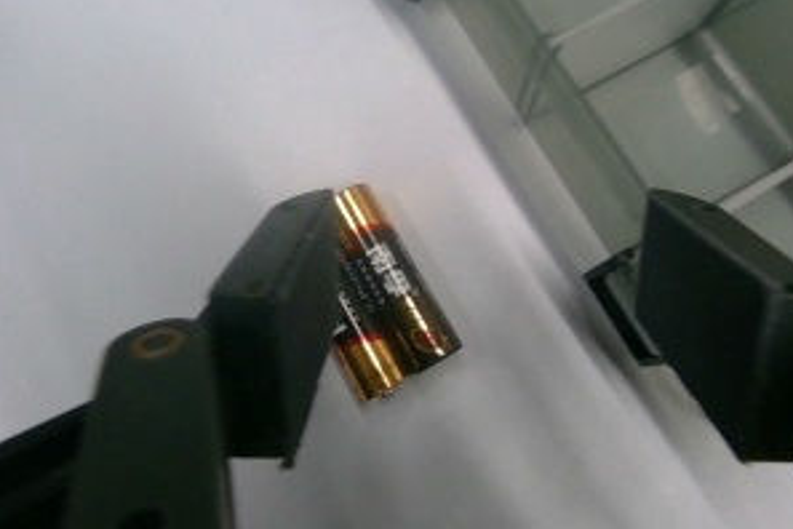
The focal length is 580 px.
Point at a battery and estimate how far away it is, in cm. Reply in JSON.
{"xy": [377, 268], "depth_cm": 14.2}
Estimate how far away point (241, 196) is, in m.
0.162
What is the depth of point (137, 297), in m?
0.155
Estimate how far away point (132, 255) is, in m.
0.158
